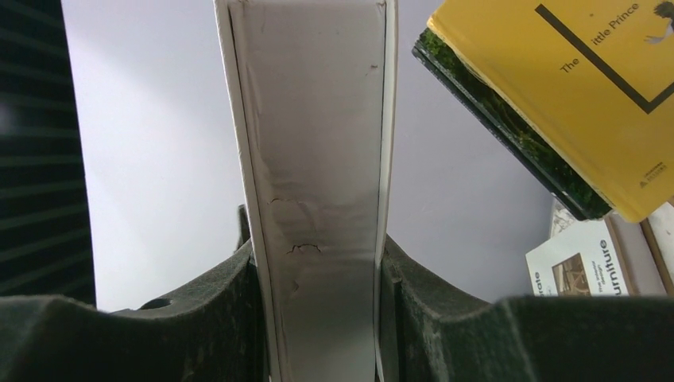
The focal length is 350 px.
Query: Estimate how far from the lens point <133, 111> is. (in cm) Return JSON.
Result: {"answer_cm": 68.8}
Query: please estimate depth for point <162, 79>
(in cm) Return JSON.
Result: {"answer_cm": 67.3}
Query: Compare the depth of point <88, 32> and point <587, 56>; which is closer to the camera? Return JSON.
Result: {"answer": "point <587, 56>"}
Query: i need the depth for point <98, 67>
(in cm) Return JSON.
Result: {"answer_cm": 68.2}
